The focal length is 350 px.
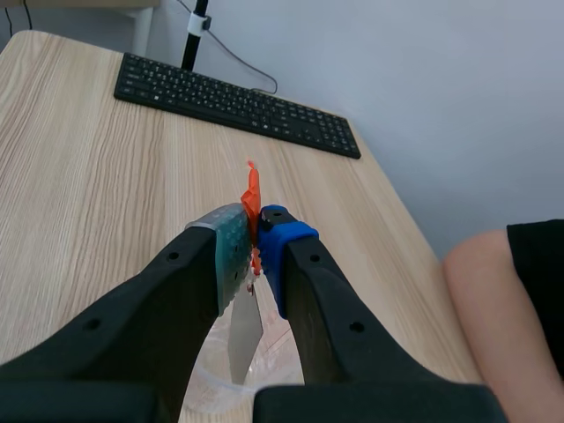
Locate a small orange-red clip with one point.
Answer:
(253, 198)

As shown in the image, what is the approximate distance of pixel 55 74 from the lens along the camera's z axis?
1.491 feet

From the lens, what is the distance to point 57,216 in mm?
314

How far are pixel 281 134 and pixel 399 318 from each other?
335 millimetres

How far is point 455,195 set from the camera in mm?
727

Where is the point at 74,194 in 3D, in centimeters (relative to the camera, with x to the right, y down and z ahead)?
(-21.1, -1.5, 33.8)

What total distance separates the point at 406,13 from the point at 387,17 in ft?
0.113

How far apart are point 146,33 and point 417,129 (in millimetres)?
702

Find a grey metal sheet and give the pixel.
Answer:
[244, 330]

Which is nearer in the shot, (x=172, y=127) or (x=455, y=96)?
(x=172, y=127)

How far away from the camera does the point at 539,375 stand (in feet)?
1.140

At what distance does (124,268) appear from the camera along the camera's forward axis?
12.04 inches

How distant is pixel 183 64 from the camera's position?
25.74 inches

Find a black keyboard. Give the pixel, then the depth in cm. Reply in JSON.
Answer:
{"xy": [236, 105], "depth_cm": 56.6}

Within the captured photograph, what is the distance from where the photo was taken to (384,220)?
1.741 feet

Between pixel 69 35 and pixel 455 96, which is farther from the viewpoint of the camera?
pixel 69 35

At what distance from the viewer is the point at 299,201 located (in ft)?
1.571

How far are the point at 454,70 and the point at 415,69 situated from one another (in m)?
0.068

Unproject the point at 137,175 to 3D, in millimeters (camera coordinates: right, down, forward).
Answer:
(-170, -38, 389)

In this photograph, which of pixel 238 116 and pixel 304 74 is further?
pixel 304 74
